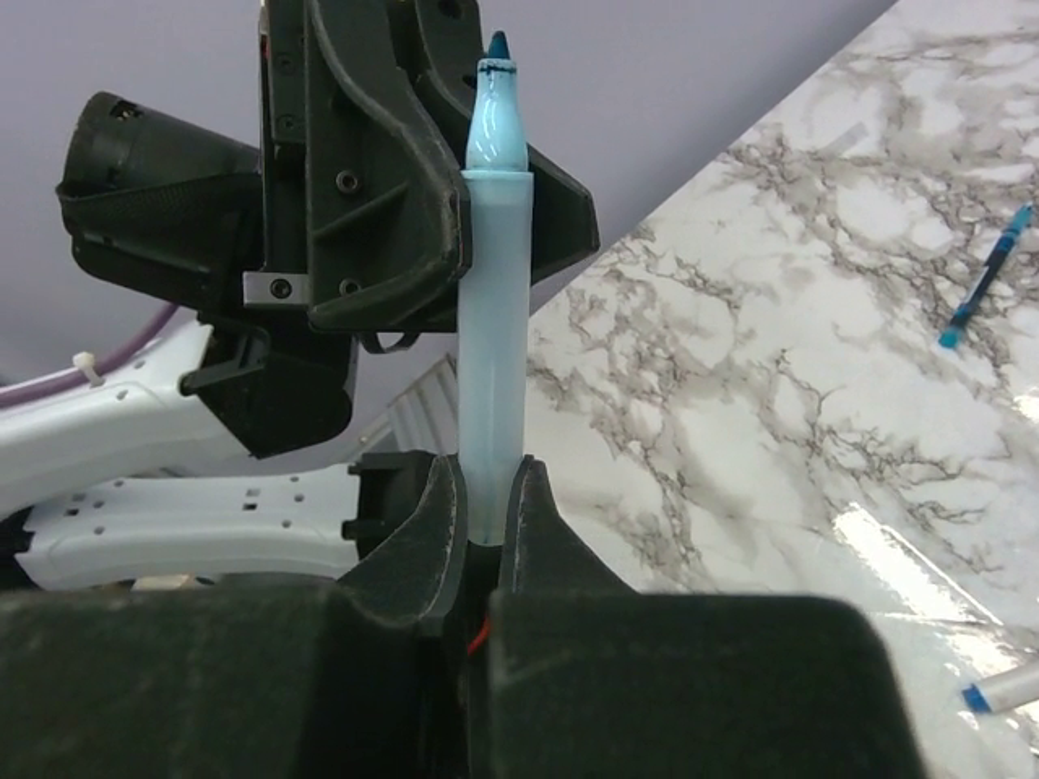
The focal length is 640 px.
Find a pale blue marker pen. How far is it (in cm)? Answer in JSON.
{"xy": [499, 179], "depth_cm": 12.2}
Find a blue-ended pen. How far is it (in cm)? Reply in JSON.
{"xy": [953, 331], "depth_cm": 39.7}
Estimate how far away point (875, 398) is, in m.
0.409
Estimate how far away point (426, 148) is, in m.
0.133
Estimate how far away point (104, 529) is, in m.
0.372
